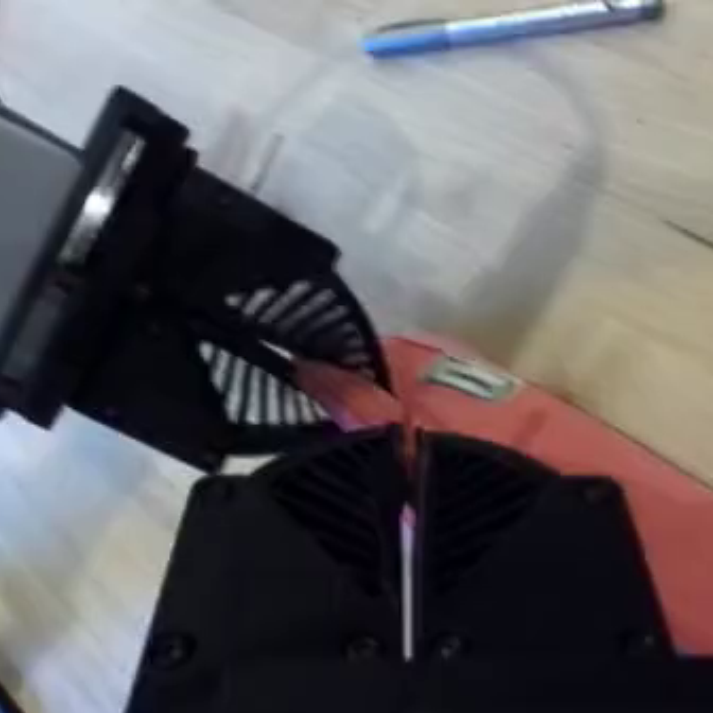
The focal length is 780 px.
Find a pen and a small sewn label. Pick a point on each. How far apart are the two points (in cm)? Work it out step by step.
Pen: at (406, 39), depth: about 38.1 cm
Small sewn label: at (455, 372), depth: about 29.6 cm
Offset across the image: about 16.5 cm
Depth offset = 38.1 - 29.6 = 8.5 cm
Total distance = sqrt(offset across the image^2 + depth offset^2) = sqrt(16.5^2 + 8.5^2) = 18.6 cm
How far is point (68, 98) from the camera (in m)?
0.480
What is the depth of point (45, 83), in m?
0.491
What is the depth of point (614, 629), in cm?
11.6
